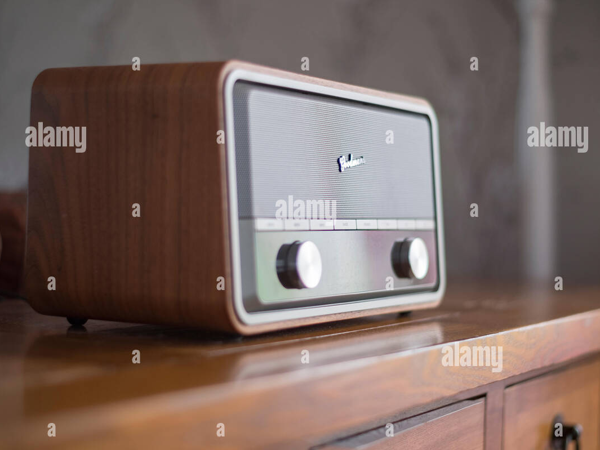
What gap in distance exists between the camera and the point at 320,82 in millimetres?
582

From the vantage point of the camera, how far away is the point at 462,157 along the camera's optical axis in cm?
168

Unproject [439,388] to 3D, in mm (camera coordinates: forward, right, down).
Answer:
(511, 107, 126)

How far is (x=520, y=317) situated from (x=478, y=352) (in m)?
0.16

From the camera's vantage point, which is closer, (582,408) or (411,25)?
(582,408)

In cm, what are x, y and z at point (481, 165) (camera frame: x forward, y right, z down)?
(174, 47, -15)

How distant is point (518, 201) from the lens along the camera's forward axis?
1.83 m

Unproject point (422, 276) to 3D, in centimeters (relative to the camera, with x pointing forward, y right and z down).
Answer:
(67, 12, 5)

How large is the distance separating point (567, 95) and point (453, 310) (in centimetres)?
129

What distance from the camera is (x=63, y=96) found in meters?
0.56

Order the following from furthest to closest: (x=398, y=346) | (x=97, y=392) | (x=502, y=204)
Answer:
(x=502, y=204) > (x=398, y=346) > (x=97, y=392)

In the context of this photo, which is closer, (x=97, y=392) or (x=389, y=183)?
(x=97, y=392)

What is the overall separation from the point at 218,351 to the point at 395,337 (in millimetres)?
160

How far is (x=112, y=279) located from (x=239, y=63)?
195mm

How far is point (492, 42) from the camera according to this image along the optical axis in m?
1.77

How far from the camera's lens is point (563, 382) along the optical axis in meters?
0.75

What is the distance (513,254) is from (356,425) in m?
1.48

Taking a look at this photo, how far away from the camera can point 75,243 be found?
0.55m

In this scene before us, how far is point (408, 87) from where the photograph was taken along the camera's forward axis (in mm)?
1518

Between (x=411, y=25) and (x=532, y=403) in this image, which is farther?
(x=411, y=25)

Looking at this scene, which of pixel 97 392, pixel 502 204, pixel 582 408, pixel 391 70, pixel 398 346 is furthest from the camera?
pixel 502 204

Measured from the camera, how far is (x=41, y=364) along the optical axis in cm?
42

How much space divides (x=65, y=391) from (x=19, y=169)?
0.61 m
